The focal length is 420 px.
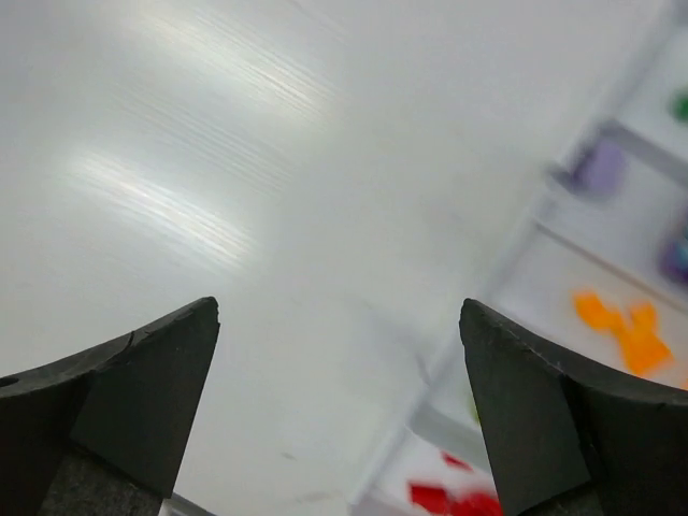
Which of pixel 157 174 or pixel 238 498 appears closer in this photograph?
pixel 157 174

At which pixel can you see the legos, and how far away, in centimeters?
[629, 328], 32.7 centimeters

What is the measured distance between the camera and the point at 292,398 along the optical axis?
0.363 m

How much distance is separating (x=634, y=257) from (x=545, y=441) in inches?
11.73

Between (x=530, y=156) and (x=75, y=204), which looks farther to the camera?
(x=75, y=204)

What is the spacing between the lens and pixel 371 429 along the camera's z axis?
36.2 centimetres

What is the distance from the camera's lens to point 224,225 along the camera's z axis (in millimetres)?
345

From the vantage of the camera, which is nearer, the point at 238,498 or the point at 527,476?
the point at 527,476

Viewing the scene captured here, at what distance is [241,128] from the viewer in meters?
0.332

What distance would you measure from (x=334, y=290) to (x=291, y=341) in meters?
0.057

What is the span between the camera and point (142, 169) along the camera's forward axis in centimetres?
34.3

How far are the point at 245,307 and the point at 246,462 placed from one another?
143mm

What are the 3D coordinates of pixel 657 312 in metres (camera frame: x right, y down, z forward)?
(0.237, 0.044, 0.324)

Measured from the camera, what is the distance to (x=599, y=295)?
32.6 centimetres

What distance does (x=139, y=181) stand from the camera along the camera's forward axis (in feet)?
1.130

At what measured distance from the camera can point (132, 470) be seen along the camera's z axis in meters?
0.093

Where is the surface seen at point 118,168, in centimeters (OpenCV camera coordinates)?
(-19.2, -7.2, 34.4)

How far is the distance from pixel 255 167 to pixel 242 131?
0.096 feet
